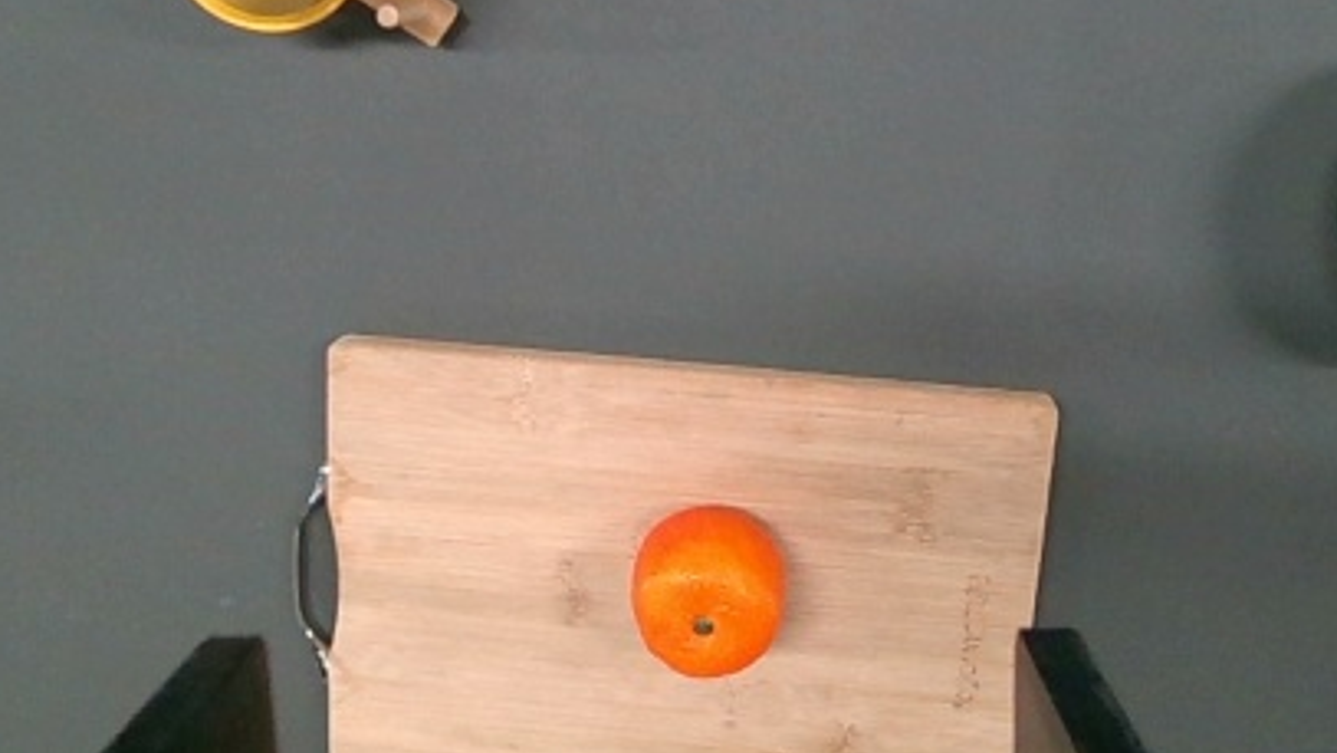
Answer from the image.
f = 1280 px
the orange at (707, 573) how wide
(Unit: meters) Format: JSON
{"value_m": 0.064}

